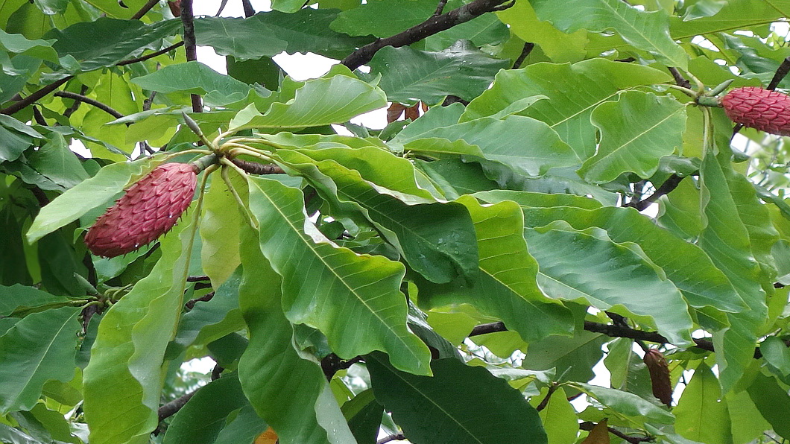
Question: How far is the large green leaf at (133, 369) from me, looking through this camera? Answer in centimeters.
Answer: 77.2

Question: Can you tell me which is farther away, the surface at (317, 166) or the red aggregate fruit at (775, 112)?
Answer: red aggregate fruit at (775, 112)

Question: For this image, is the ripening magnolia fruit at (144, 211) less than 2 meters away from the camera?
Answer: yes

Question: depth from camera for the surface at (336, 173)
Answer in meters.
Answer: 0.811

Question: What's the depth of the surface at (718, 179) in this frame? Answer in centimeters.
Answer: 103.8

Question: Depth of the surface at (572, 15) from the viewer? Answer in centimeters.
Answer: 104.7

